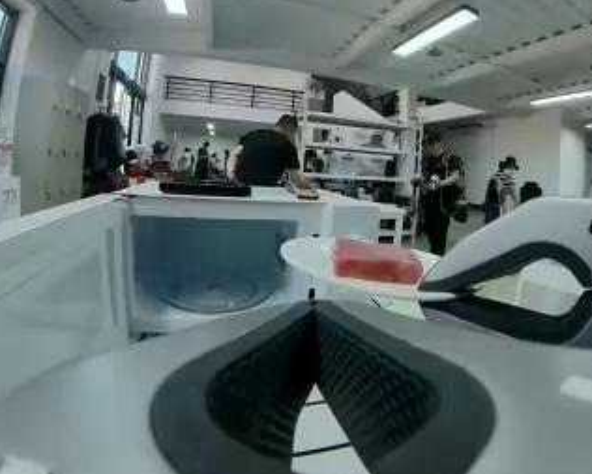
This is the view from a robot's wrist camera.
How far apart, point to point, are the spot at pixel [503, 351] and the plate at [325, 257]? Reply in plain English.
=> Straight line: 0.14 m.
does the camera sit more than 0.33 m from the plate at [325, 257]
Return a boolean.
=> False
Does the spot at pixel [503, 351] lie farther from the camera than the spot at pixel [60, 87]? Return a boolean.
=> False
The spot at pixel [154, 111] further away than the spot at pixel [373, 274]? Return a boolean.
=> True
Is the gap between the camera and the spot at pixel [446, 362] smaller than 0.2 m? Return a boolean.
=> True
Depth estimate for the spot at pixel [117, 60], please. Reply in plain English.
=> The depth is 3.54 m.
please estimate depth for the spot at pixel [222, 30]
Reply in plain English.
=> About 2.73 m.
